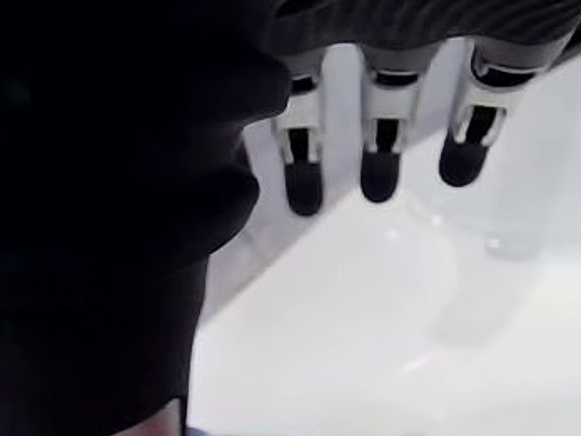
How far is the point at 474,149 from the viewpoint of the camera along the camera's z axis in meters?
0.142

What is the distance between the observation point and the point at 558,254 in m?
0.331

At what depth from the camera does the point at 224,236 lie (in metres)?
0.065

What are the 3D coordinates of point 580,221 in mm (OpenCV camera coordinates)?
(191, 2, 319)

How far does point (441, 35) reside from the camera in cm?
8.6

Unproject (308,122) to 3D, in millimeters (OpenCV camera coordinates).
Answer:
(5, -24, 133)

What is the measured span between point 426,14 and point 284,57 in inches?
0.96

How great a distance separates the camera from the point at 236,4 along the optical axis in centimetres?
5.5

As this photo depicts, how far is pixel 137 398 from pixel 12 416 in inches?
0.56

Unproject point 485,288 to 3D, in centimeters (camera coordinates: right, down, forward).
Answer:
(13.9, 5.0, 34.9)

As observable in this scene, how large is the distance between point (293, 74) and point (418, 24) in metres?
0.027

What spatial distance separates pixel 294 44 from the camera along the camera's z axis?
0.281ft

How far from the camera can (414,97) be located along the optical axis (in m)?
0.134

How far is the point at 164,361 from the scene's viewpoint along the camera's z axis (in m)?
0.067

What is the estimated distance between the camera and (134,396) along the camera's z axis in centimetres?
6.7

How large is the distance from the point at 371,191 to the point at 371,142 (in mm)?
16
